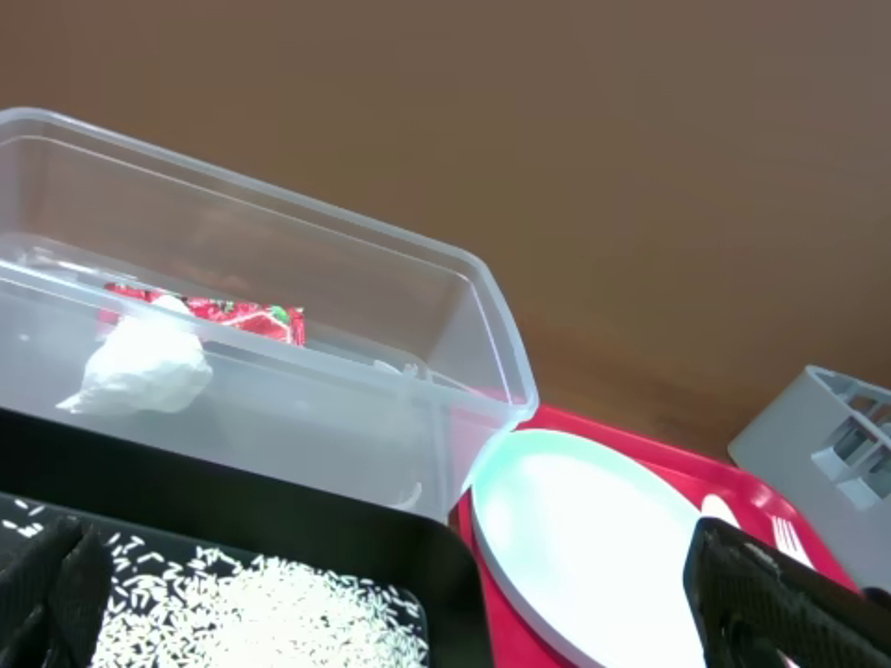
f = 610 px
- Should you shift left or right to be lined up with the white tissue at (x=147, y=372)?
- Looks like left.
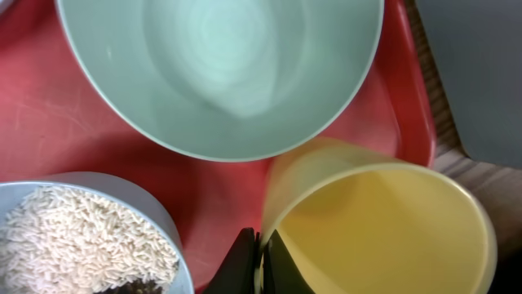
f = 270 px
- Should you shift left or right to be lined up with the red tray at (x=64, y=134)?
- Looks like left.
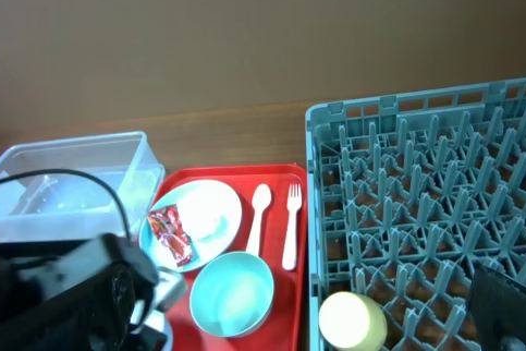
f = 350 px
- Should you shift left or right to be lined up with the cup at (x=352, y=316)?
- Looks like right.
